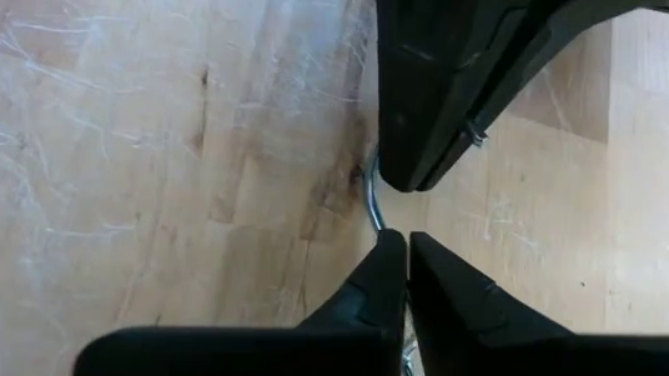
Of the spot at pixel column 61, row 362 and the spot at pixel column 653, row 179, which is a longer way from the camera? The spot at pixel column 653, row 179
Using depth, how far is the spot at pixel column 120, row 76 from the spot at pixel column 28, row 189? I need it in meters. 0.04 m
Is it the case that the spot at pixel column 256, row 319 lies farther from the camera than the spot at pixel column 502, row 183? No
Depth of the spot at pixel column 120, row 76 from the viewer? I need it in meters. 0.11 m
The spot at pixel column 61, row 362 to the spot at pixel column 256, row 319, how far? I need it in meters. 0.05 m
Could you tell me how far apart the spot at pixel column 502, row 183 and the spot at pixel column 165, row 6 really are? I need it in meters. 0.12 m
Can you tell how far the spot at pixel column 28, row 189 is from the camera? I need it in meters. 0.11 m
